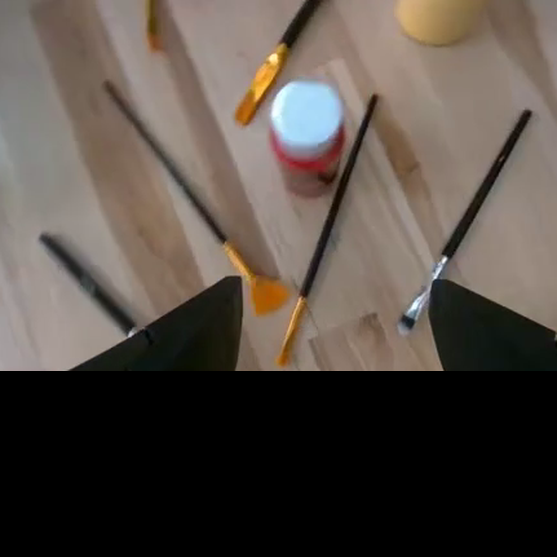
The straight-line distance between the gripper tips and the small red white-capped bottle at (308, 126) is 78 mm.
